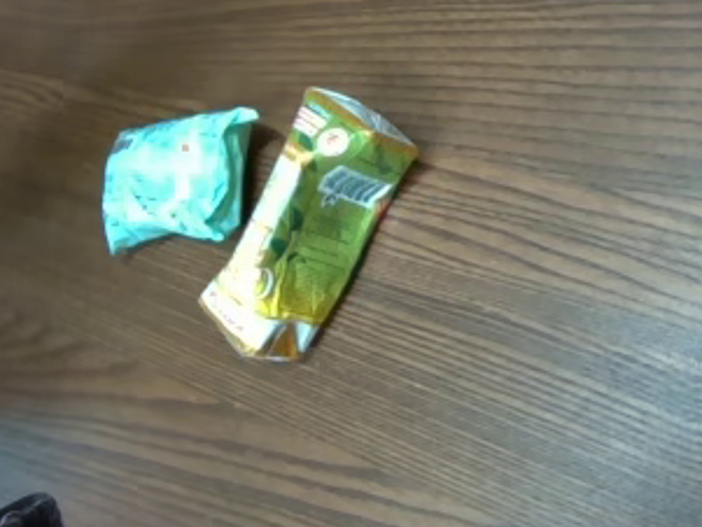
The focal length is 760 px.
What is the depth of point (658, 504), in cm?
32.5
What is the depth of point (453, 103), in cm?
40.0
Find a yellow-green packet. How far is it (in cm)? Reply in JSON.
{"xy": [274, 294], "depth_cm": 36.9}
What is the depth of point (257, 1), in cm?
46.9
